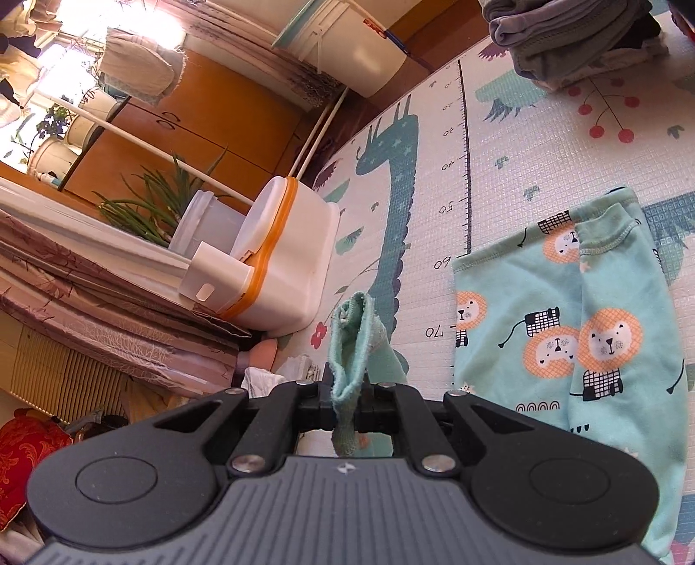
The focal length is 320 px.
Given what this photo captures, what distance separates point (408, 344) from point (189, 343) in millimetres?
554

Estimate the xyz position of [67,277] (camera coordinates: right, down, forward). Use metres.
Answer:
(-0.693, -0.040, 0.592)

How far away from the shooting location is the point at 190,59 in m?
1.29

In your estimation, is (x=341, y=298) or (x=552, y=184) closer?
(x=552, y=184)

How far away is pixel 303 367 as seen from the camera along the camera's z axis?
59.0 centimetres

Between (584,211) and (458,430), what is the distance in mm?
300

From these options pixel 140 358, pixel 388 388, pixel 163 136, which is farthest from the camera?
pixel 163 136

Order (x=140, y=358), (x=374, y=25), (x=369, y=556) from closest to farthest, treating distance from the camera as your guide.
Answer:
(x=369, y=556) < (x=140, y=358) < (x=374, y=25)

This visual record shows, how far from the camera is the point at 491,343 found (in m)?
0.32

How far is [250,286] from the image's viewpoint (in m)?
0.65

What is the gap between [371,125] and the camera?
94.7cm

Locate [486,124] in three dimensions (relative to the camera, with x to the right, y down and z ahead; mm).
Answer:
(250, -295, 471)

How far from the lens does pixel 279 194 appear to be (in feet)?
2.47

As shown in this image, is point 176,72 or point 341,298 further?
point 176,72

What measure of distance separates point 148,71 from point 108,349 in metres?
1.04

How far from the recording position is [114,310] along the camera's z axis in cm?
66.1

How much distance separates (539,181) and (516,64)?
163 millimetres

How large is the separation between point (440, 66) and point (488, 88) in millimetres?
334

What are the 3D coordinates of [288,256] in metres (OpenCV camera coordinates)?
(-0.125, -0.084, 0.722)

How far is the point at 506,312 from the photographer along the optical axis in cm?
31.8

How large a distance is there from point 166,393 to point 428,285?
672mm

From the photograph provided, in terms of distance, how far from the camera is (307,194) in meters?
0.80

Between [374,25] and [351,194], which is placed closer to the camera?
[351,194]
